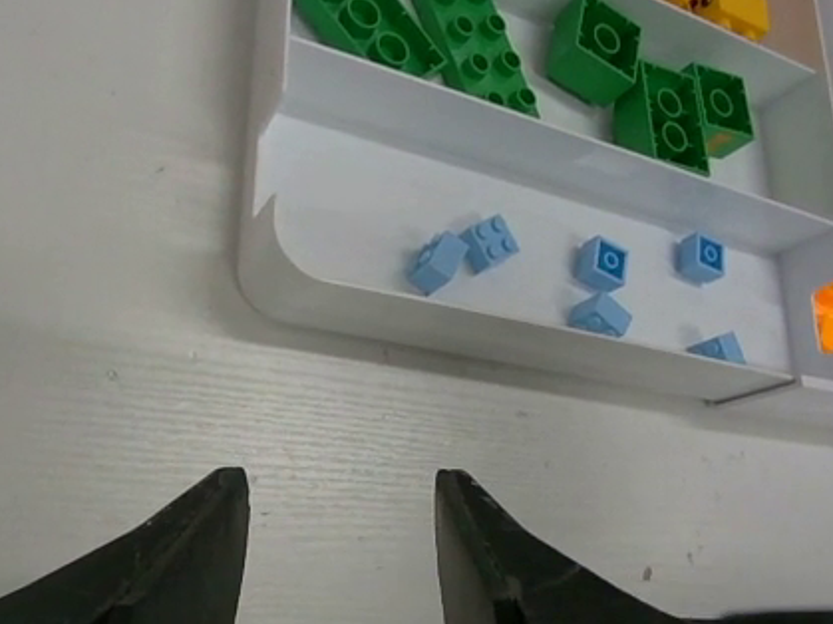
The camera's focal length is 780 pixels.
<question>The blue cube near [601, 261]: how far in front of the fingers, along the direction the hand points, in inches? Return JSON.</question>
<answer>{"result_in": 5.9}</answer>
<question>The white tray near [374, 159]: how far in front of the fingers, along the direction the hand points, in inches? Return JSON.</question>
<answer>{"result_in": 6.2}</answer>
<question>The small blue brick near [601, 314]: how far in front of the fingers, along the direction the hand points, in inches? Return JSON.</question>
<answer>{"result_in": 4.8}</answer>
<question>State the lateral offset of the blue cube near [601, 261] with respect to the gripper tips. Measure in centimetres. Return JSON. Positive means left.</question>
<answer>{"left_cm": -9.1}</answer>
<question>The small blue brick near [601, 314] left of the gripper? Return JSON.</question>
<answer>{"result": false}</answer>
